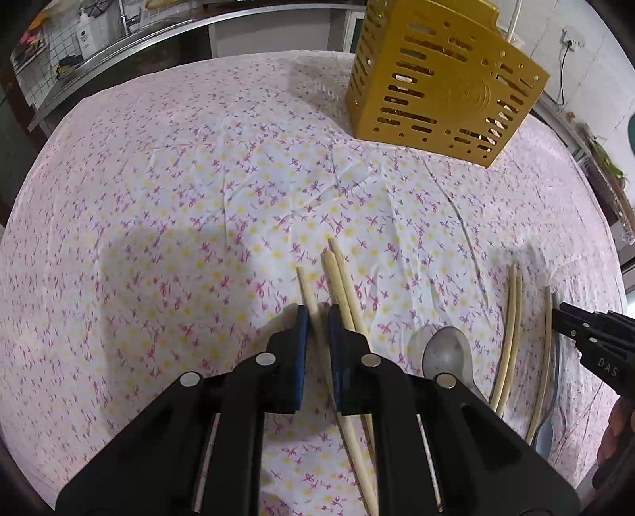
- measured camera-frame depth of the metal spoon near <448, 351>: 12.1 centimetres
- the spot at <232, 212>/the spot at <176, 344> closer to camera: the spot at <176, 344>
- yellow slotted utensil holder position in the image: <441, 87>
